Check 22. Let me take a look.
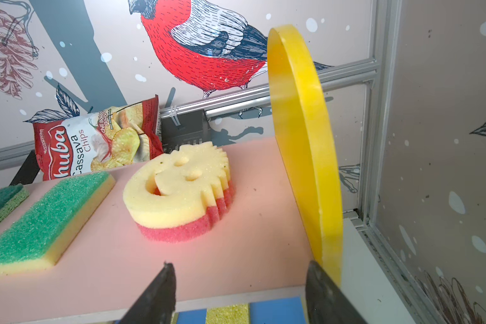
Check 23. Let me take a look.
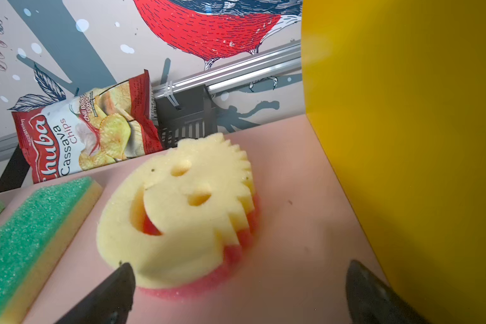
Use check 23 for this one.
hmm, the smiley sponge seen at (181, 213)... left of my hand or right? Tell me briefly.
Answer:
Left!
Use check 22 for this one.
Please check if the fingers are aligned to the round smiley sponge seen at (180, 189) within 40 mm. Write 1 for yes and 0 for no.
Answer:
0
